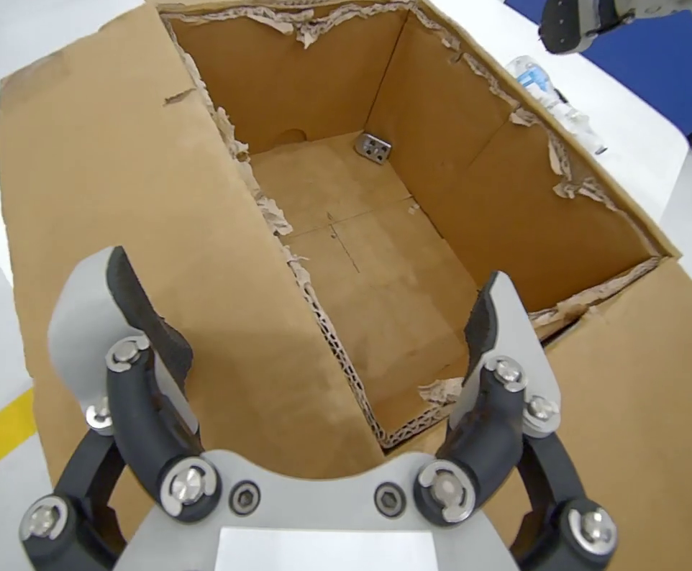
### which is nearer, the point at column 408, row 72 or the point at column 37, row 40
point at column 408, row 72

### Work out whether the point at column 395, row 235 or the point at column 607, row 96 is the more distant one.
point at column 607, row 96

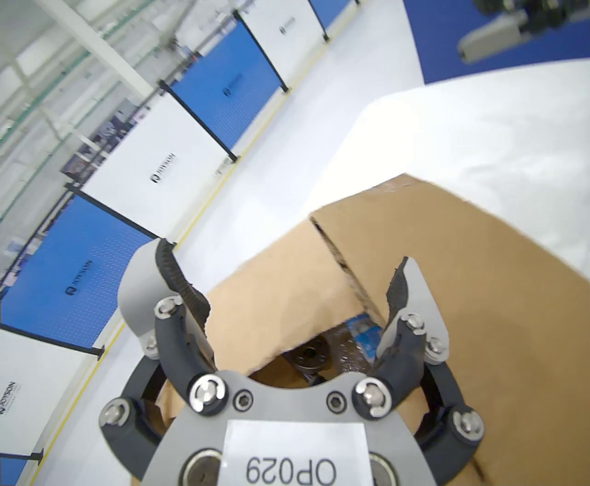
### which is nearer, the point at column 330, row 367 or the point at column 121, row 205
point at column 330, row 367

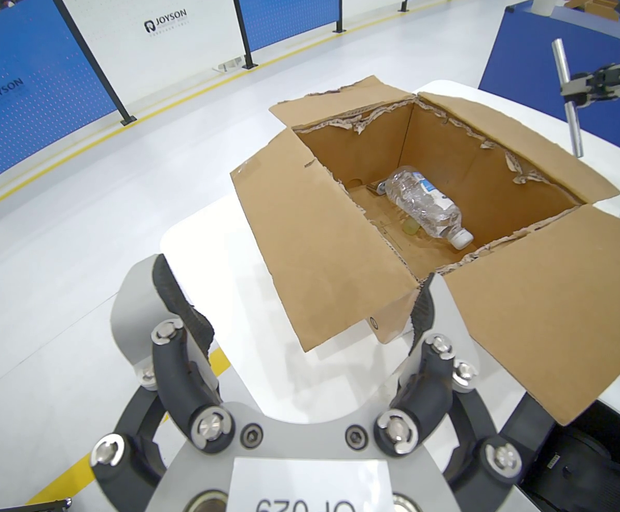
### which is nearer, the point at column 52, row 312 or the point at column 107, row 200
point at column 52, row 312

